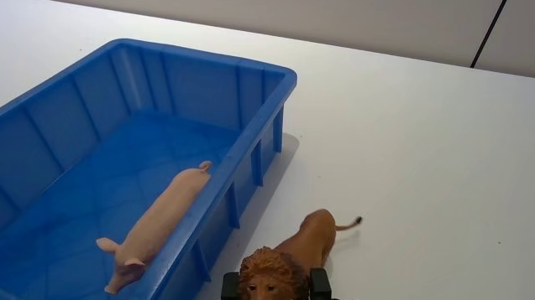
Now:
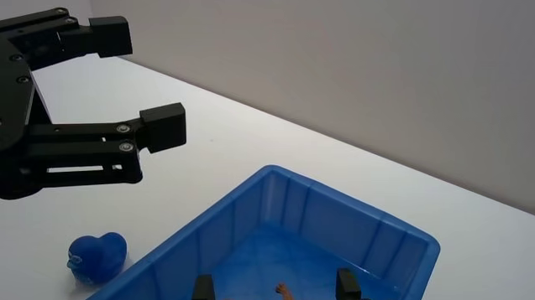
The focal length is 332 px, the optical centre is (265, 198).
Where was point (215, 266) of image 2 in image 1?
[79, 158]
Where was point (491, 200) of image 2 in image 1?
[380, 53]
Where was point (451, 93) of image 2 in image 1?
out of view
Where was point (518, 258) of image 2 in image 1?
[403, 95]
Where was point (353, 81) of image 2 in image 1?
out of view
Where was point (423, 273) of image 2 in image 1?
[276, 98]
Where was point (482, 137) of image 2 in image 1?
out of view
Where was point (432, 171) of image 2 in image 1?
[321, 38]
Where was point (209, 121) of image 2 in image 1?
[77, 33]
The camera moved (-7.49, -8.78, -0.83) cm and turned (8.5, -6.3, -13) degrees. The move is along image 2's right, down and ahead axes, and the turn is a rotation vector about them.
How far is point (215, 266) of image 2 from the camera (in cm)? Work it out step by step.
Match in image 1: (79, 158)
Lens distortion: small
With the camera's turn undone = (79, 158) rotated by (-8.5, 6.3, 13) degrees = (134, 174)
Disparity in y = 174 − 266 = -92 px
Pixels from centre = 174 − 198 = -24 px
Depth = (focal length × move down − pixels from centre × move ahead) / disparity = (332 × (-8.78) − (-24) × (-0.83)) / (-92) = (-2914.96 − 19.92) / (-92) = -2934.88 / (-92) = 31.9 cm
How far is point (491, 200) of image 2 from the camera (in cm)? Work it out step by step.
Match in image 1: (380, 53)
Lens distortion: small
With the camera's turn undone = (380, 53) rotated by (-8.5, 6.3, 13) degrees = (441, 136)
Disparity in y = 136 − 200 = -64 px
Pixels from centre = 136 − 198 = -62 px
Depth = (focal length × move down − pixels from centre × move ahead) / disparity = (332 × (-8.78) − (-62) × (-0.83)) / (-64) = (-2914.96 − 51.46) / (-64) = -2966.42 / (-64) = 46.4 cm
